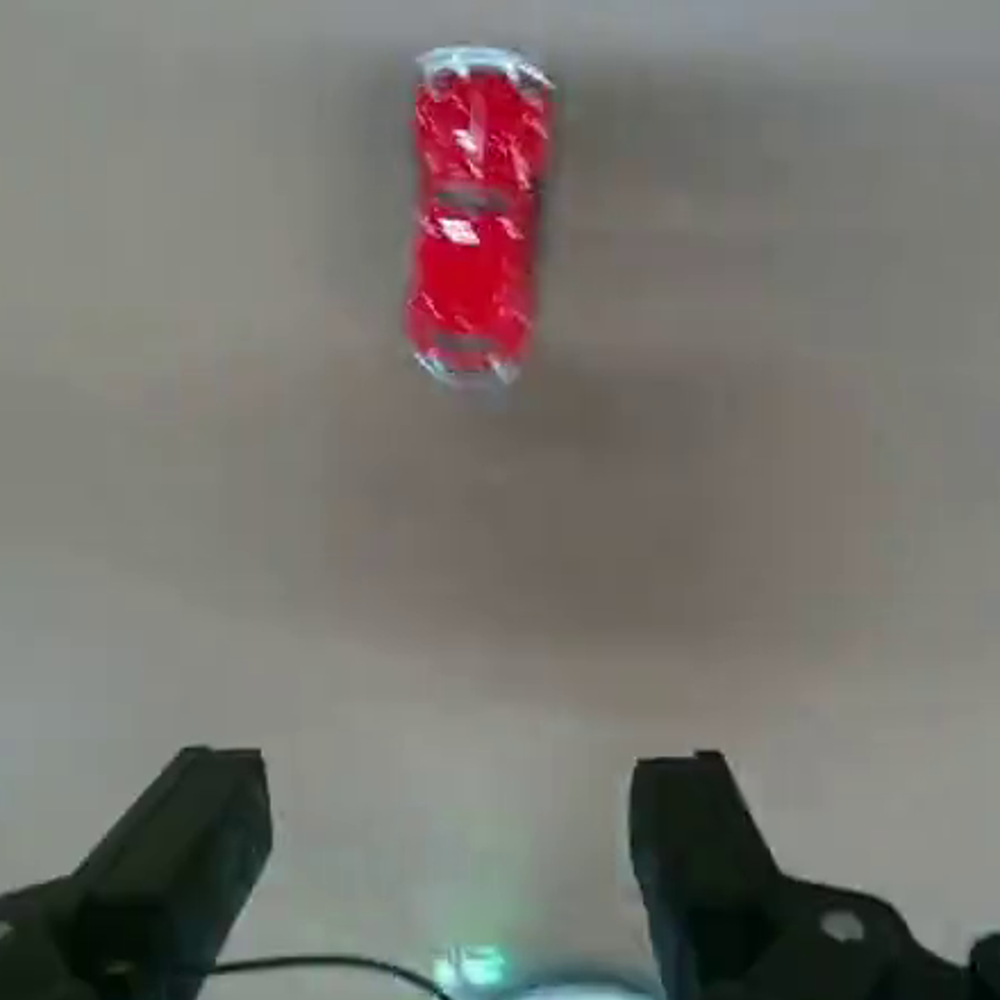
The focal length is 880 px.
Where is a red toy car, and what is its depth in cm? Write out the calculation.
Pixel: (485, 103)
Edge pixels: (418, 213), (536, 218)
Apparent size = sqrt((536 - 418)^2 + (218 - 213)^2) = 118 px
Physical size: about 4.3 cm
Distance from the camera = focal length * physical size / apparent size = 880 * 4.3 / 118 = 32.1 cm
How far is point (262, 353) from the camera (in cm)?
36.7
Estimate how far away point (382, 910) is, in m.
0.56
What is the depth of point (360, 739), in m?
0.48
